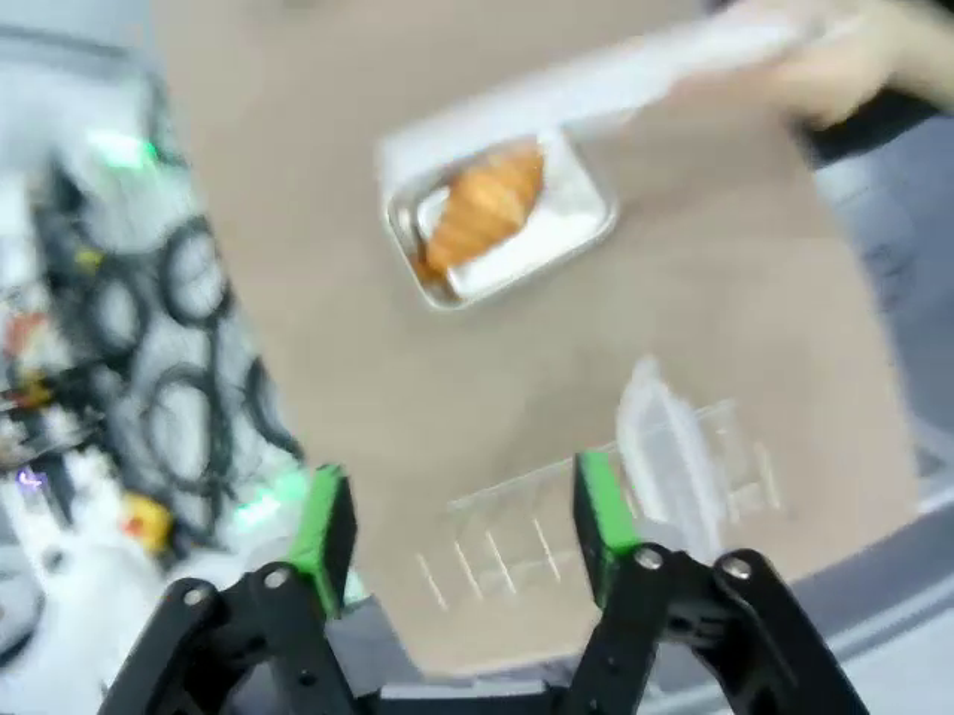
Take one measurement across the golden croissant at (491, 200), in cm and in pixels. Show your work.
True size ≈ 12.5 cm
Edges: (429, 239), (543, 168)
Size in pixels = √((543 - 429)² + (239 - 168)²) = 134 px
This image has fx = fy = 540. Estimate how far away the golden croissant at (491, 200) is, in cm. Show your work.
Distance from the camera = focal length · true size / size in pixels = 540 · 12.5 / 134 = 50.4 cm
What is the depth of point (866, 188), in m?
1.115
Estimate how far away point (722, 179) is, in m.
0.436
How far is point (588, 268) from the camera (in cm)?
47.8
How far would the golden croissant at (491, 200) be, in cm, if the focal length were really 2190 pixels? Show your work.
Distance from the camera = focal length · true size / size in pixels = 2190 · 12.5 / 134 = 204.3 cm
